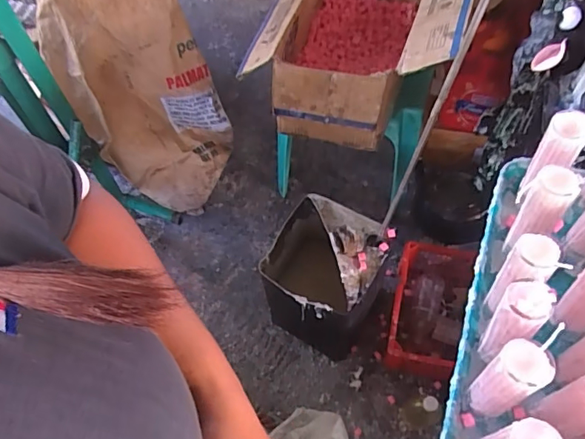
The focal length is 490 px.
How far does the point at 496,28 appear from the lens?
4.229ft

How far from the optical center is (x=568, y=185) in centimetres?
51.4

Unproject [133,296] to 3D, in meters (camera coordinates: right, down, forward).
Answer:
(-0.079, 0.038, 0.237)

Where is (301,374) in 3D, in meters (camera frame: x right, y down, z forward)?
(0.023, 0.416, 1.308)

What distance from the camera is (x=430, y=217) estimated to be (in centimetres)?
143.6

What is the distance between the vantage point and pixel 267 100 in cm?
181.1

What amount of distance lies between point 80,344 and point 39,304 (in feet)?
0.087

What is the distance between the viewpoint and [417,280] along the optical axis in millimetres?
1415

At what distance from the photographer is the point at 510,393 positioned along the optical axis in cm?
45.2

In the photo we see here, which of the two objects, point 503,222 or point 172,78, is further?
point 172,78

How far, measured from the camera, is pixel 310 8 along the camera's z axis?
4.063 ft

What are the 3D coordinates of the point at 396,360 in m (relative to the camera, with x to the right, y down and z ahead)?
(0.280, 0.380, 1.332)

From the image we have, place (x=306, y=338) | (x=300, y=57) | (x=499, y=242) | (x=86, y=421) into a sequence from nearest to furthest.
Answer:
(x=86, y=421) < (x=499, y=242) < (x=300, y=57) < (x=306, y=338)

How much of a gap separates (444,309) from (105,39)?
1.182 meters

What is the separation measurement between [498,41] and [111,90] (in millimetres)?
1077

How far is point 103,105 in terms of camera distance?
56.22 inches

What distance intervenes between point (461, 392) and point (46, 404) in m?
0.496

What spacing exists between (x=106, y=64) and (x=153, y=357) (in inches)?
52.33

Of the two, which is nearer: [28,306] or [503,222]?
[28,306]

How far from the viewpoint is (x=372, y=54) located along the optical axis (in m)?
1.318

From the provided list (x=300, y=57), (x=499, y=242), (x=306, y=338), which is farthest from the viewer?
(x=306, y=338)

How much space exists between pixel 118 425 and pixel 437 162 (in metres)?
1.571

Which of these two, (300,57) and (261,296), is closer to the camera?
(300,57)
